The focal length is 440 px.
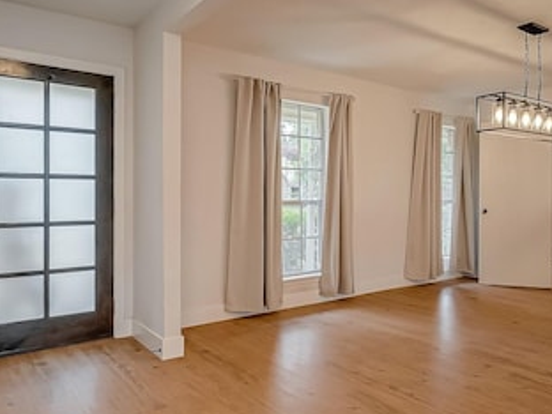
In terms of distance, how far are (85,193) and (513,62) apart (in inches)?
160

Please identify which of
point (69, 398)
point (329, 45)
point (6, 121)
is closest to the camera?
point (69, 398)

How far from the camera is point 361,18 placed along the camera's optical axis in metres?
3.20

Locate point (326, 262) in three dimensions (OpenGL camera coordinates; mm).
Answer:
(559, -585, -4684)

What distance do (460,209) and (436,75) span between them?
214 centimetres

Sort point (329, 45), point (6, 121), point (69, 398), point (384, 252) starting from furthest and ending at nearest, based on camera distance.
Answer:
point (384, 252) > point (329, 45) > point (6, 121) > point (69, 398)

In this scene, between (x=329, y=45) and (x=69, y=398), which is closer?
(x=69, y=398)

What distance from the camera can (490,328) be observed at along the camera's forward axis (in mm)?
3757

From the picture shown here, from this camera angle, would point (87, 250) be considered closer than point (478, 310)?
Yes

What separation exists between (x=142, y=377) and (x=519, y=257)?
4.73 meters

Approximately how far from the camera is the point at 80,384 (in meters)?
2.75

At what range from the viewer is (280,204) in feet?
13.9

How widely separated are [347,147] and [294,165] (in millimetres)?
638

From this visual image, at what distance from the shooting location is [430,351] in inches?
127

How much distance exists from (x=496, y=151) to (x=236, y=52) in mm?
3745

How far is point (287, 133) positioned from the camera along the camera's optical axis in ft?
15.0

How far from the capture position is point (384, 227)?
5326 mm

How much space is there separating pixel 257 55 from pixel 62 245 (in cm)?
237

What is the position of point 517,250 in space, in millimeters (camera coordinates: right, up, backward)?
(3112, -547, -5443)

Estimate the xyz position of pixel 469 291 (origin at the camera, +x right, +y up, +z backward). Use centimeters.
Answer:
(237, -101, -521)

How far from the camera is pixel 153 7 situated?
3.17 m

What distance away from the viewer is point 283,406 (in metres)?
2.44

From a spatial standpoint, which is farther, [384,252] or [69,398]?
[384,252]
